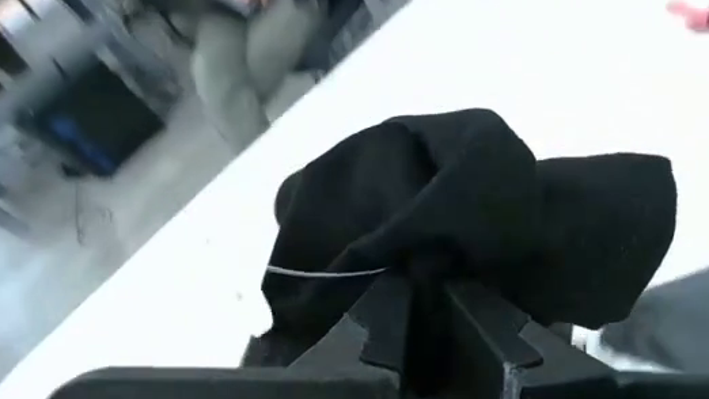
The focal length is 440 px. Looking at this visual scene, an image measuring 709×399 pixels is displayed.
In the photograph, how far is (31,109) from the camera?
2.139 metres

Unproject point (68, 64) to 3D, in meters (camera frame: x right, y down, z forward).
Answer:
(-1.382, -0.653, 2.193)

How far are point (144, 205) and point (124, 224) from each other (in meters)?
0.126

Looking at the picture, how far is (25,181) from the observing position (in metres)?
2.751

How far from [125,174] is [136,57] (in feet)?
2.435

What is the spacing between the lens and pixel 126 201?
2.231 m

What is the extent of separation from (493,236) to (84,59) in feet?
8.567

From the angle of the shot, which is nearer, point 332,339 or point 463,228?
point 332,339

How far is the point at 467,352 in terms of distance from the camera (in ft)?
0.260

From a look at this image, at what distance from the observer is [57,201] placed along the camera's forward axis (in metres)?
2.474

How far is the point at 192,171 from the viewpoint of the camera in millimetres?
2184

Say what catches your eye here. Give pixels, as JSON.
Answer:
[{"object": "black garment", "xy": [424, 276]}]

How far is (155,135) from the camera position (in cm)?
253.8

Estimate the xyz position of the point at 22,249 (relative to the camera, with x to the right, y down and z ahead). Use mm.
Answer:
(-1722, 258, 2327)

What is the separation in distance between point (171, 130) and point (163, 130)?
66 millimetres

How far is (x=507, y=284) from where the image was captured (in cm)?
12.7

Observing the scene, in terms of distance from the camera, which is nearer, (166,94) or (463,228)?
(463,228)

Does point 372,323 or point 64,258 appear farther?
point 64,258
